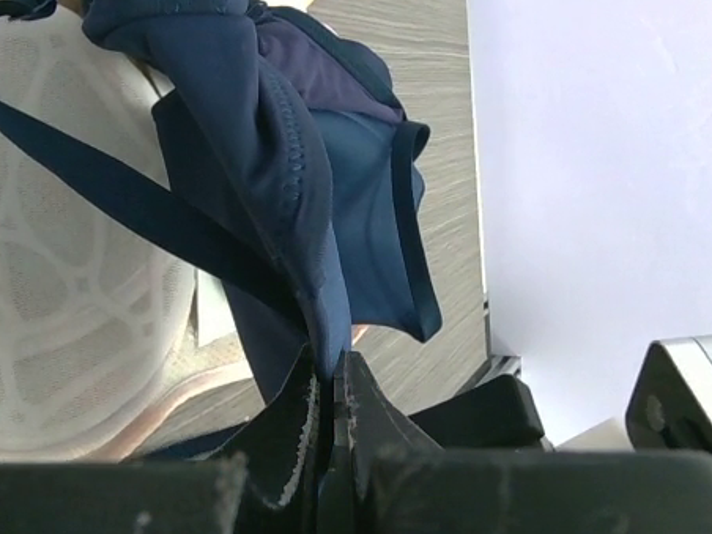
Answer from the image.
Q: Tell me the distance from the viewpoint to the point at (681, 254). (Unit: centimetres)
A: Around 60.6 cm.
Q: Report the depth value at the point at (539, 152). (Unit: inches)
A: Roughly 25.5 in.
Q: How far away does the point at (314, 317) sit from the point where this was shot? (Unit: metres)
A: The camera is 0.126 m from the point at (314, 317).
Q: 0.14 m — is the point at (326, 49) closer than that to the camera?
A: nope
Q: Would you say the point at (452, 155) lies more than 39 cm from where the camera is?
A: yep
